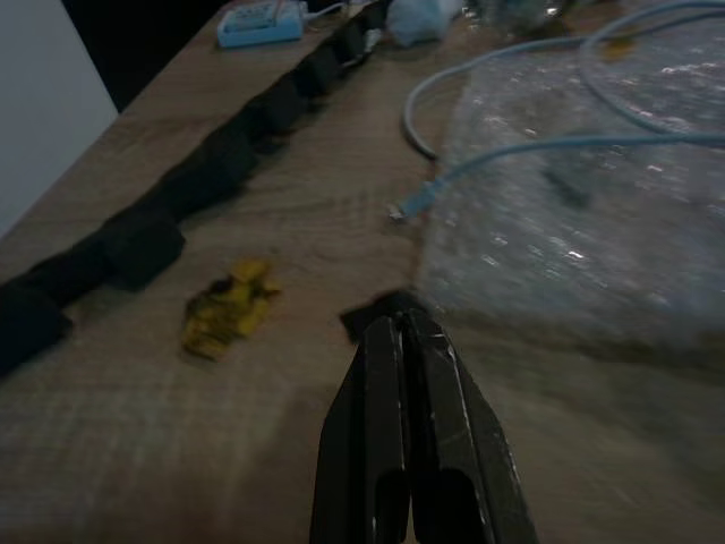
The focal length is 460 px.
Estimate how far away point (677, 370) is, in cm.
13.7
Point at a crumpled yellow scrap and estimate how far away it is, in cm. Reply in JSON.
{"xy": [228, 311], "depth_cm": 17.8}
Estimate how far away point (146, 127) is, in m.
0.327
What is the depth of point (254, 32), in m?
0.421
